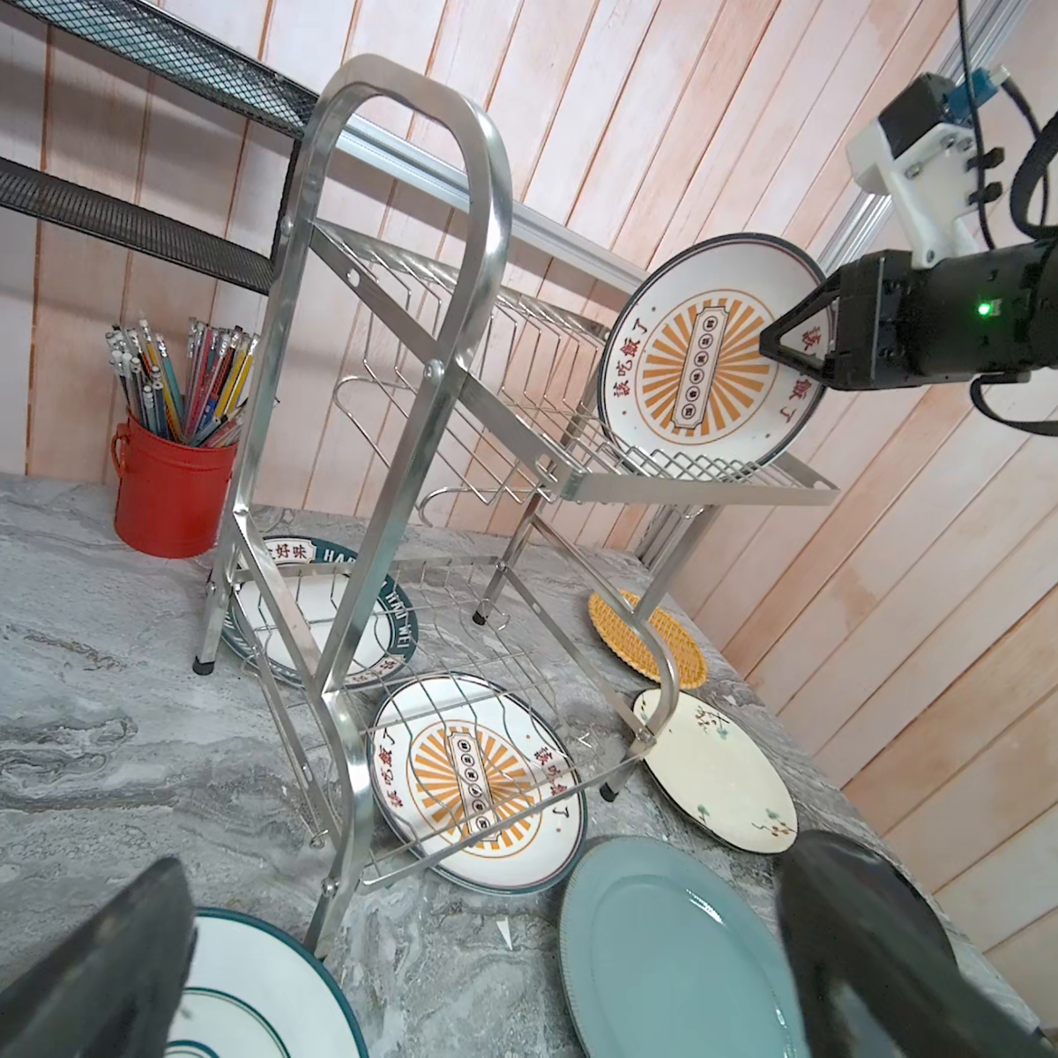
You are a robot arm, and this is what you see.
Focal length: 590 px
Q1. Which direction, right or left, would a robot push the rack located at (468, 380) to get it to the red cup located at (175, 479)?
A1. left

Q2. Vertically in the image, from the plate located at (468, 758) to the red cup located at (175, 479): up or down?
A2. up

Q3. From this view, does the plate located at (468, 758) appear narrower than 20 inches? Reply YES or NO.
A3. YES

Q4. Given the plate located at (468, 758), is the red cup located at (175, 479) left or right of it in the image?
A4. left

Q5. Would a robot that picked up the plate located at (468, 758) and carried it to the rack located at (468, 380) need to move it farther from the camera or closer to the camera?
A5. closer

